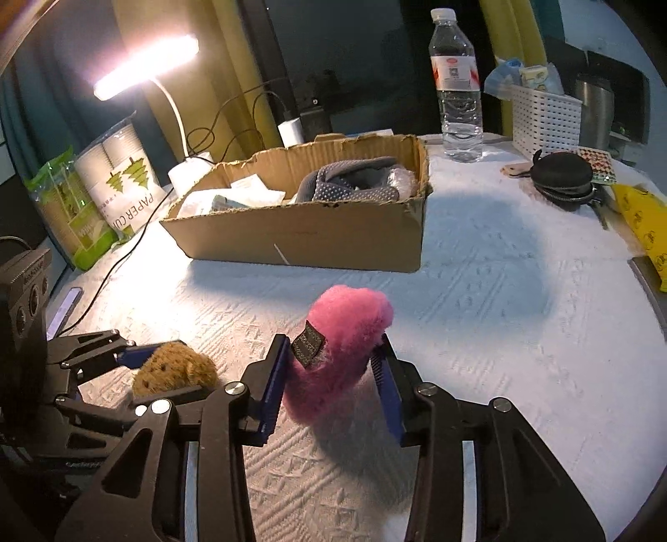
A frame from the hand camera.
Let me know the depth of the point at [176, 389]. 12.7cm
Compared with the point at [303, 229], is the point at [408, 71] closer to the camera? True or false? false
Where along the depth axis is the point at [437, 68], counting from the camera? 22.5cm
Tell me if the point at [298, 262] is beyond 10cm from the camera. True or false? true
